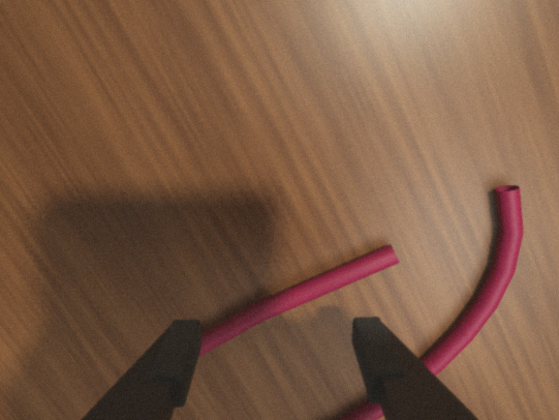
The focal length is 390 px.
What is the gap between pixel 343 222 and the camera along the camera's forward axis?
12.3 cm

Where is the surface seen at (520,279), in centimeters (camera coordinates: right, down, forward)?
(7.8, 2.2, 12.5)

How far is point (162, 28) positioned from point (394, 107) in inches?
2.73

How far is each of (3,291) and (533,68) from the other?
0.180 m

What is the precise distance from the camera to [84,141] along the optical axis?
11.9cm

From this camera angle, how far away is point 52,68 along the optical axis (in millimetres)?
114

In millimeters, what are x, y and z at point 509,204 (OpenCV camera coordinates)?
(67, -2, 113)

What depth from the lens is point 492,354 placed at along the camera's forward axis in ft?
0.437

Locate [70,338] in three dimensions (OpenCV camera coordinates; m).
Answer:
(-0.074, 0.045, 0.138)

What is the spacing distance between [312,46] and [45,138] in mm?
85

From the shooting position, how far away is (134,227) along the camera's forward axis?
12.6 cm

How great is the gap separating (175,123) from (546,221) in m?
0.117

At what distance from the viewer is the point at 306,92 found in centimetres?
11.2

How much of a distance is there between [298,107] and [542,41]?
0.069 m

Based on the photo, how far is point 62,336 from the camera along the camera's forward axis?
138mm

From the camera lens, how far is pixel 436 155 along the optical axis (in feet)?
0.380

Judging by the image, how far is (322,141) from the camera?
116mm
